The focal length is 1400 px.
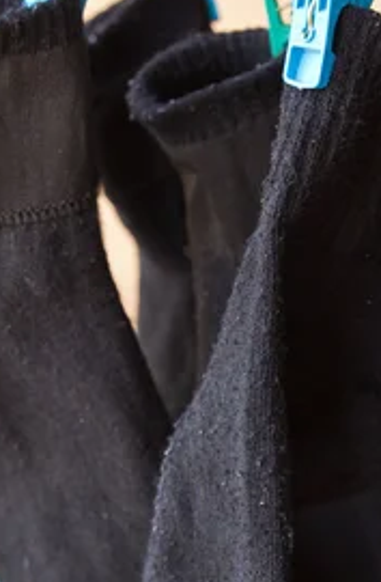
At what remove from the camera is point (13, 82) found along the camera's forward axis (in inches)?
18.3

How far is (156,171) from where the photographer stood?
63 centimetres

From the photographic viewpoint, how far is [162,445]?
20.1 inches

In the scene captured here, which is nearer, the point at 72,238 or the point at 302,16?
the point at 302,16

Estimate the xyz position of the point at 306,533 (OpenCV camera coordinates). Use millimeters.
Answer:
(46, 96, 558)

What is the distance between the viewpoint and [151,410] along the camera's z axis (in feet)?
1.67

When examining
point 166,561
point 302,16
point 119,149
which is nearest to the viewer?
point 302,16

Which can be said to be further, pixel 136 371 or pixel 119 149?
pixel 119 149

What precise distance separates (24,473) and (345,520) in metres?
0.13

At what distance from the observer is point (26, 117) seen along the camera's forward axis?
474 millimetres

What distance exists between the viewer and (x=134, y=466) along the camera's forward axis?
0.51 meters

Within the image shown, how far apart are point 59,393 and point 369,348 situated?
11cm

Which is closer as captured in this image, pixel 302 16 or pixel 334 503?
pixel 302 16

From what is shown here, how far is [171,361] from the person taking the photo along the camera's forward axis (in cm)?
66

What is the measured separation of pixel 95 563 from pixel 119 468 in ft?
0.15

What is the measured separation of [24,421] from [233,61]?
6.2 inches

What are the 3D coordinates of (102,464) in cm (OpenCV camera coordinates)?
(-3, 6, 51)

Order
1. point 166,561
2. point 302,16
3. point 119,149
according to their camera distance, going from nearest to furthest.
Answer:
point 302,16 → point 166,561 → point 119,149

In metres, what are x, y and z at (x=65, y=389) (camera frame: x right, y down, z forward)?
(-0.05, 0.04, 0.51)

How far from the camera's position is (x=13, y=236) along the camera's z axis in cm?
49

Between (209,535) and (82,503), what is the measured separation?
0.25ft

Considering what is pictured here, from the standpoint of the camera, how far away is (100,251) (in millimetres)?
498

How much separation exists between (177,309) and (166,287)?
1cm
